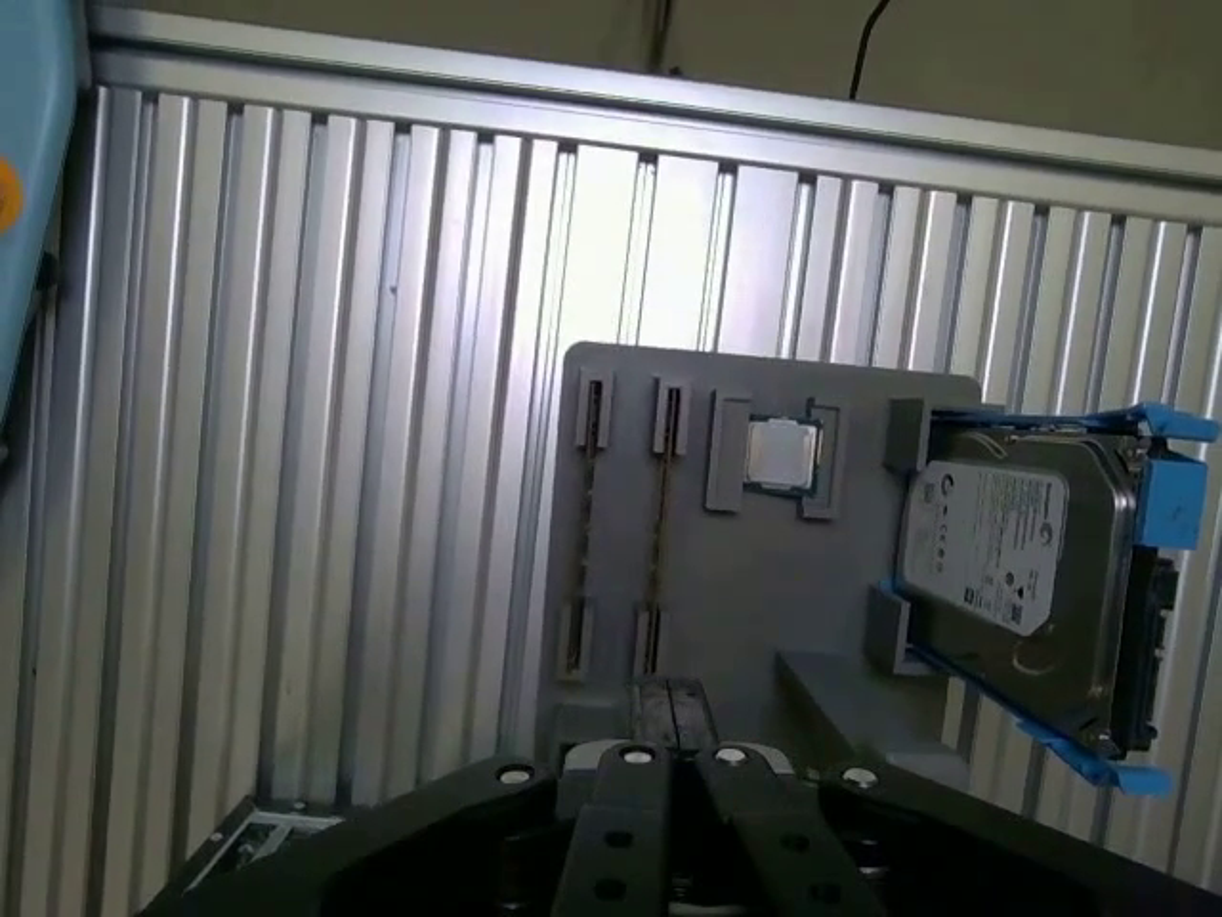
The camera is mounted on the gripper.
Q1. How wide do my fingers need to spread to hold the small square chip?
A1. 3.1 centimeters.

Q2. Okay, the small square chip versus the hard drive: which one's closer to the camera?
A2. The hard drive.

Q3. Say the depth of the grey holder.
A3. 37.0 centimeters.

Q4. Say how far the grey holder @ (764, 575) is from the ram @ (659, 537).
A4. 5.6 centimeters.

Q5. I'd like to know the distance between the hard drive @ (1022, 554) and the small square chip @ (781, 457).
A5. 11.6 centimeters.

